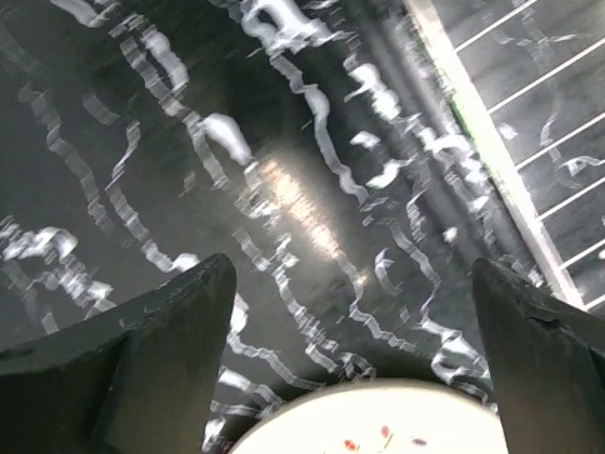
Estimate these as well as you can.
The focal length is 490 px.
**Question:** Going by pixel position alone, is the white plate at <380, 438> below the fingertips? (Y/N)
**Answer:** Y

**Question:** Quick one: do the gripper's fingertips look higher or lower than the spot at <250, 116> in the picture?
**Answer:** lower

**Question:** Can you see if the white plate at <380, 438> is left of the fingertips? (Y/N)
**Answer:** N

